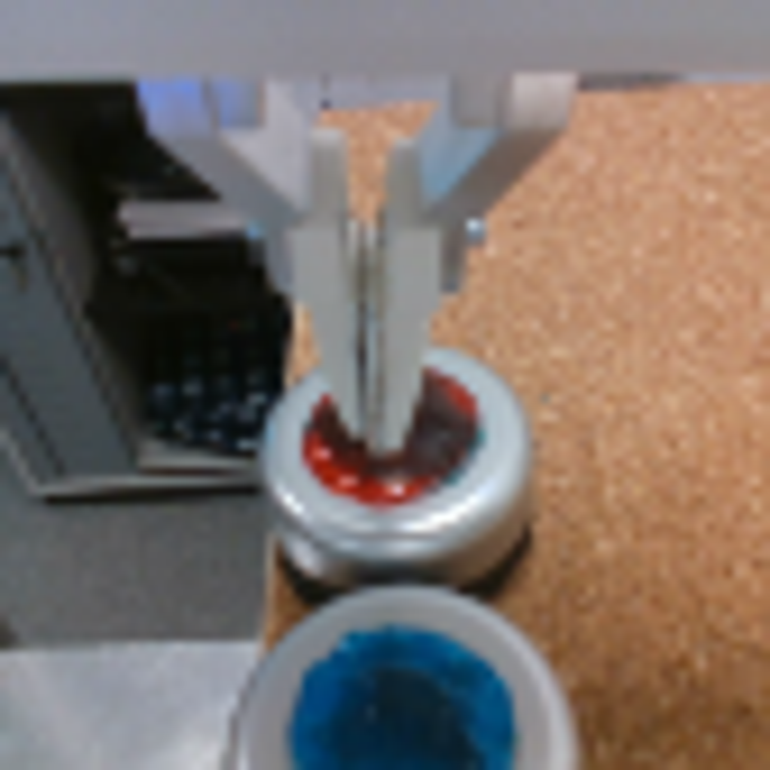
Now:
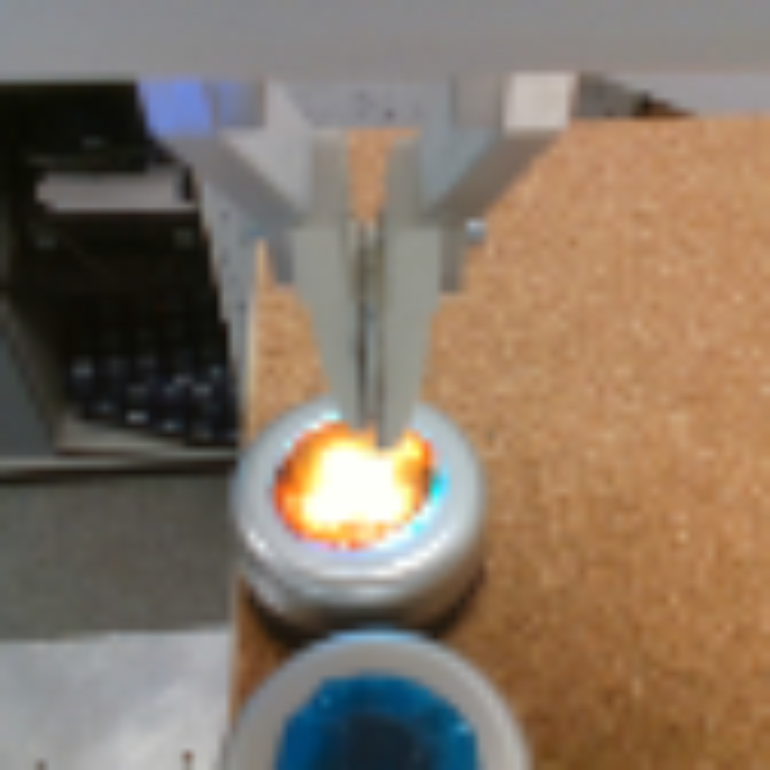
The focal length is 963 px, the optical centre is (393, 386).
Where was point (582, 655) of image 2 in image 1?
[639, 626]
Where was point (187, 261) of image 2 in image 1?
[263, 280]
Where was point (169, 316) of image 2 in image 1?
[246, 336]
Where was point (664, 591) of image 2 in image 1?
[731, 561]
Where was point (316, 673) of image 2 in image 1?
[339, 625]
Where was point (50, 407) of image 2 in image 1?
[132, 428]
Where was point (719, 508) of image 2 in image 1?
out of view
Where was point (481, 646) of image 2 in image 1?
[528, 615]
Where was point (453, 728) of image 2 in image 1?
[486, 683]
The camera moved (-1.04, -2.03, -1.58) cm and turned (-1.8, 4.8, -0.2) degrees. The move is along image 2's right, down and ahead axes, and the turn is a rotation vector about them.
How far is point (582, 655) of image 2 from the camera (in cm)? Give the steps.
Same point in image 1: (639, 626)
Lens distortion: small
Without the rotation = (639, 626) rotated by (1.8, -4.8, 0.2) degrees = (552, 591)
Disparity in y = 591 - 655 = -64 px
Pixels from centre = 591 - 386 = 205 px
Depth = (focal length * move down - pixels from centre * move ahead) / disparity = (963 * (-2.03) - 205 * (-1.58)) / (-64) = (-1954.89 - (-323.9)) / (-64) = -1630.99 / (-64) = 25.5 cm
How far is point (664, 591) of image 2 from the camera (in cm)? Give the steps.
Same point in image 1: (731, 561)
Lens distortion: small
Without the rotation = (731, 561) rotated by (1.8, -4.8, 0.2) degrees = (641, 527)
Disparity in y = 527 - 591 = -64 px
Pixels from centre = 527 - 386 = 141 px
Depth = (focal length * move down - pixels from centre * move ahead) / disparity = (963 * (-2.03) - 141 * (-1.58)) / (-64) = (-1954.89 - (-222.78)) / (-64) = -1732.11 / (-64) = 27.1 cm
